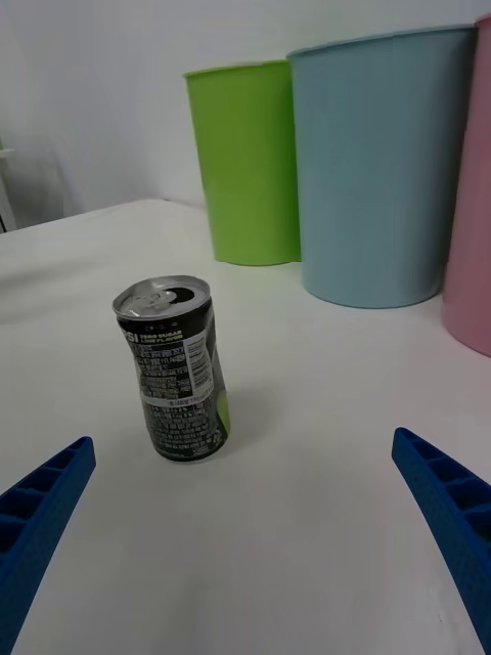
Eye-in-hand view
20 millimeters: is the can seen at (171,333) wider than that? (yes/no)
Yes.

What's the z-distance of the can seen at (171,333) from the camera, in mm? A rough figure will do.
201

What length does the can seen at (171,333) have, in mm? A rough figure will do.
112

